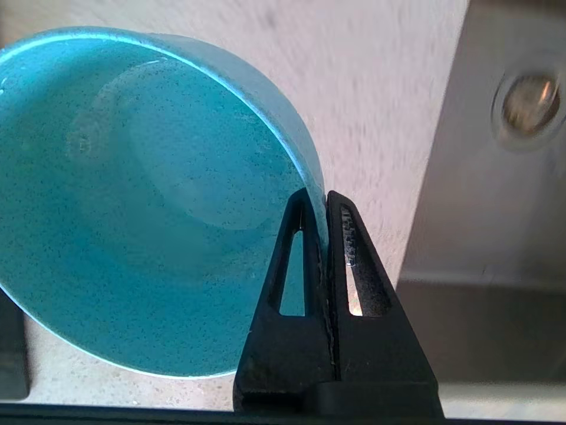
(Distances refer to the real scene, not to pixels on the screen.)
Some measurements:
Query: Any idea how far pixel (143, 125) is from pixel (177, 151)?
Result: I get 17 millimeters.
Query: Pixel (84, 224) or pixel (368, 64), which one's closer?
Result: Pixel (84, 224) is nearer the lens.
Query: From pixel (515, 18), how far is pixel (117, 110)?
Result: 517 millimeters or so.
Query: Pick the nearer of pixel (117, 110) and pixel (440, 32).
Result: Pixel (117, 110) is nearer.
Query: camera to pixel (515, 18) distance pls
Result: I'd estimate 473 millimeters.
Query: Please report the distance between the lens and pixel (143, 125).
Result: Its depth is about 156 millimeters.
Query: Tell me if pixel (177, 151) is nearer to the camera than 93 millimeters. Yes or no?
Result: No.
